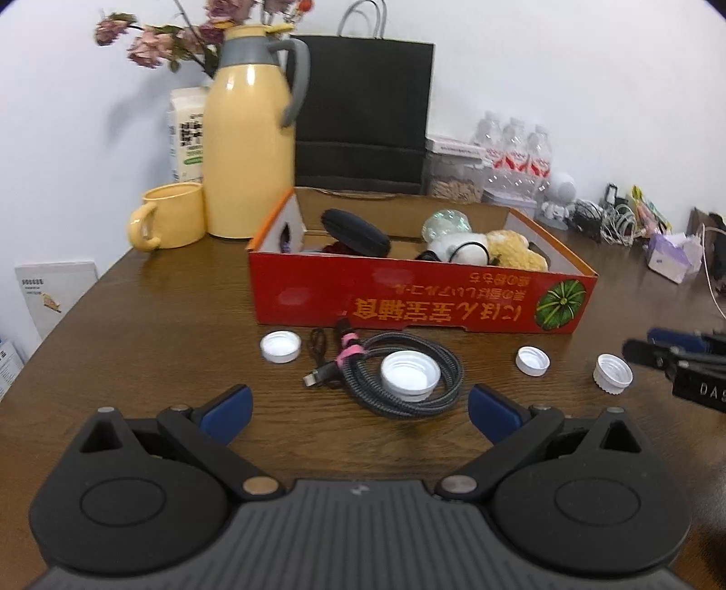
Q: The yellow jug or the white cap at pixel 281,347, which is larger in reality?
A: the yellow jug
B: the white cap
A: A
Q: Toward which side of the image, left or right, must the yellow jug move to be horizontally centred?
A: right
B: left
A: A
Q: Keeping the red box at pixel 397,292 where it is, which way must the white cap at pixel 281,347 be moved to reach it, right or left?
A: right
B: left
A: A
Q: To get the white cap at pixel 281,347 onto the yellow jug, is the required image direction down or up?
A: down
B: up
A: B
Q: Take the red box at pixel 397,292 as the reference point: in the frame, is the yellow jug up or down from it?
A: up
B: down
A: A
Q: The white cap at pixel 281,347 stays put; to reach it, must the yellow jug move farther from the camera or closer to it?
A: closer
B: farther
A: A
